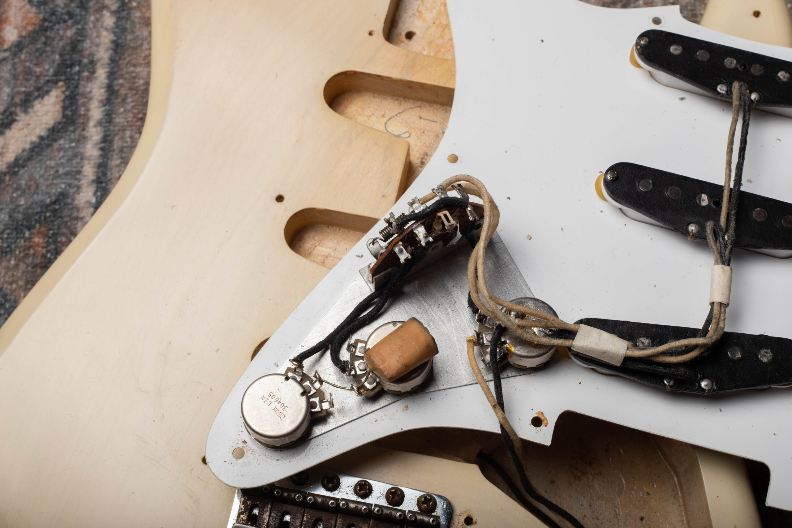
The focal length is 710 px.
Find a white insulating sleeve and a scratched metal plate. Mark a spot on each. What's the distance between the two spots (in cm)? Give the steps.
White insulating sleeve: at (600, 345), depth: about 23.8 cm
Scratched metal plate: at (432, 312), depth: about 26.1 cm
Gap across the image: about 5.6 cm
Depth gap = 26.1 - 23.8 = 2.3 cm
Straight-line distance = sqrt(gap across the image^2 + depth gap^2) = sqrt(5.6^2 + 2.3^2) = 6.1 cm
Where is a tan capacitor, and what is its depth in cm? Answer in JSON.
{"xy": [402, 351], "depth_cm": 23.2}
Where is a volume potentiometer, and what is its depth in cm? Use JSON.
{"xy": [283, 407], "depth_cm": 24.1}
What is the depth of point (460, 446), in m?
0.300
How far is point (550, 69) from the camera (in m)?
0.302
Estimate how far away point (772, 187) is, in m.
0.282
